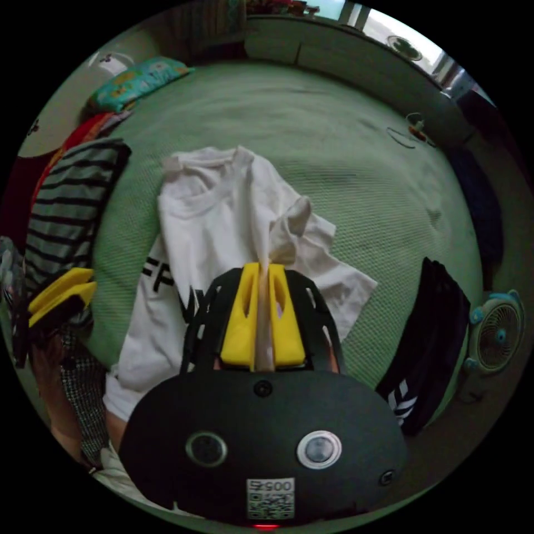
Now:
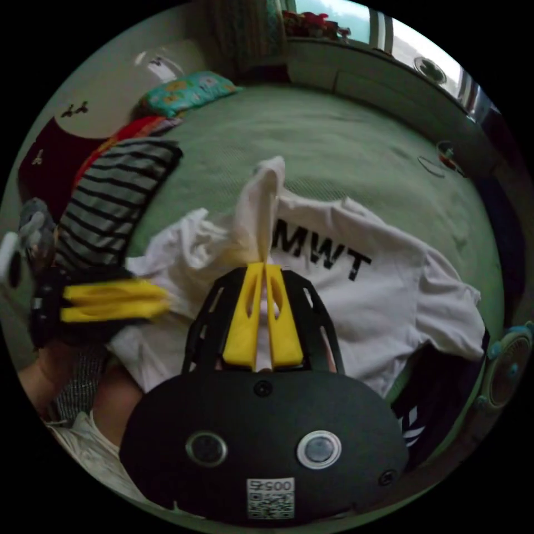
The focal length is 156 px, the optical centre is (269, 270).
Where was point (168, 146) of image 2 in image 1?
[114, 145]
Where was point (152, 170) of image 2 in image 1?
[99, 177]
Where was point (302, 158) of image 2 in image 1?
[262, 136]
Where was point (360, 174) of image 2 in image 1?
[327, 149]
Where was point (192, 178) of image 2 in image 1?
[143, 176]
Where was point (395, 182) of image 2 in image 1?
[364, 155]
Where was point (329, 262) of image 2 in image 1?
moved
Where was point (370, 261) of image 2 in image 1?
moved
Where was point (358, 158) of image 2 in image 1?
[324, 132]
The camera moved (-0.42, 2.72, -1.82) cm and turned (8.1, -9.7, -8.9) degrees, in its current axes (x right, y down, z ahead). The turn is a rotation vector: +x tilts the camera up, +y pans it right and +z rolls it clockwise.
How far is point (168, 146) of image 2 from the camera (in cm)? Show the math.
Match in image 1: (114, 145)
Lens distortion: too large to triangulate
Depth ~ 26.4 cm
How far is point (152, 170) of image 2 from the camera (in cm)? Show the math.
Match in image 1: (99, 177)
Lens distortion: too large to triangulate
Depth ~ 26.5 cm
